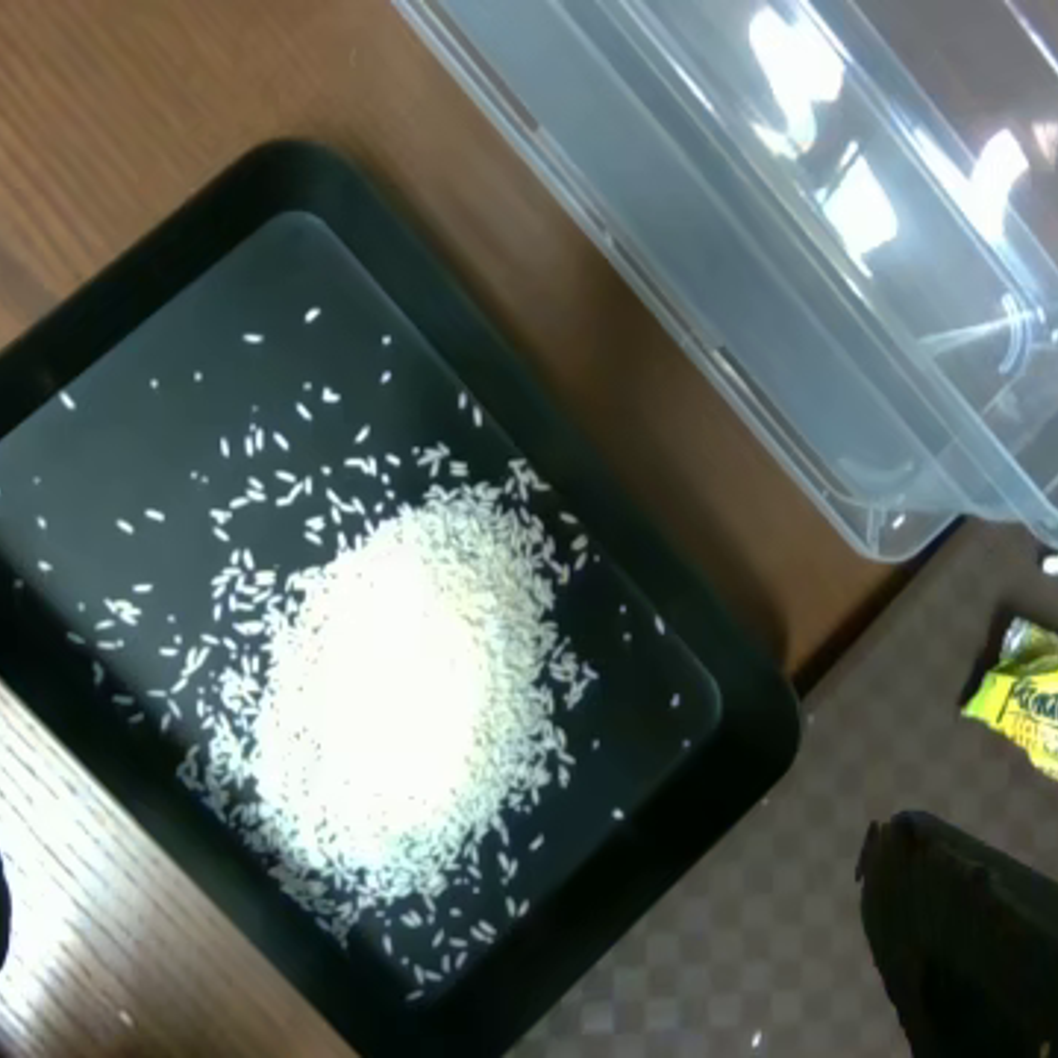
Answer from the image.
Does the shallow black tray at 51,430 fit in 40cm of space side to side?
yes

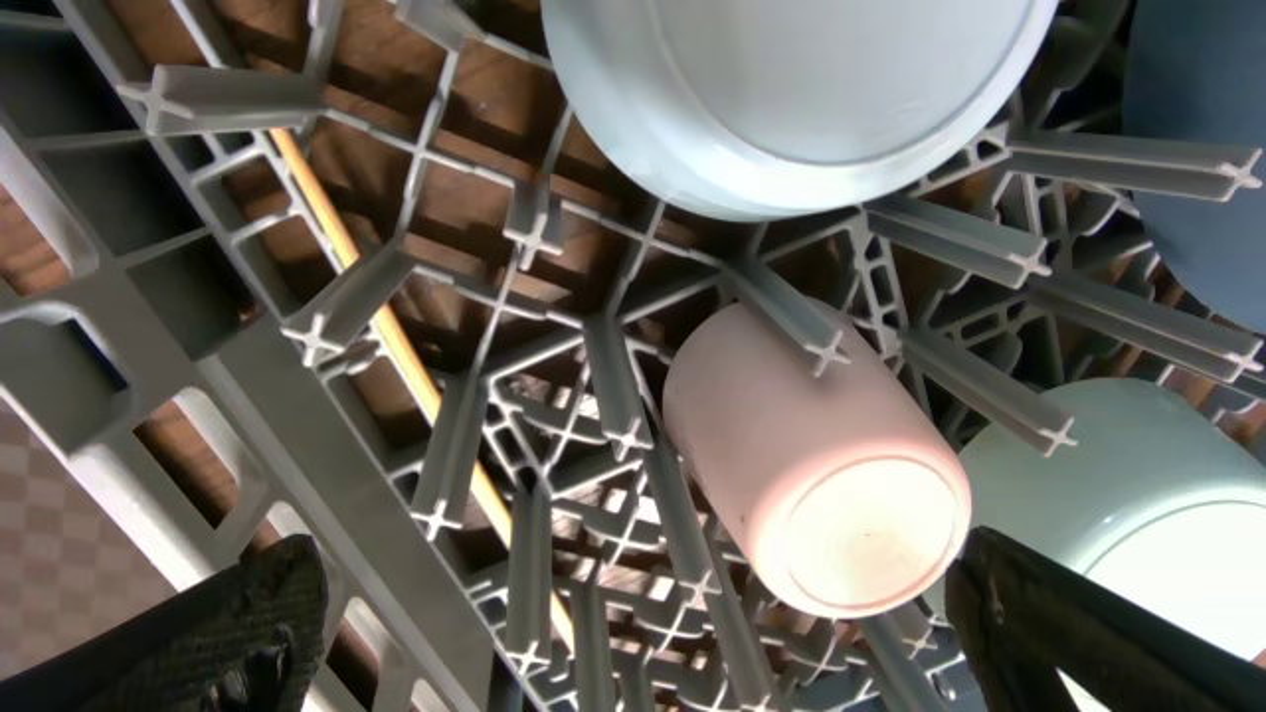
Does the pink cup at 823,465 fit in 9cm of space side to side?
yes

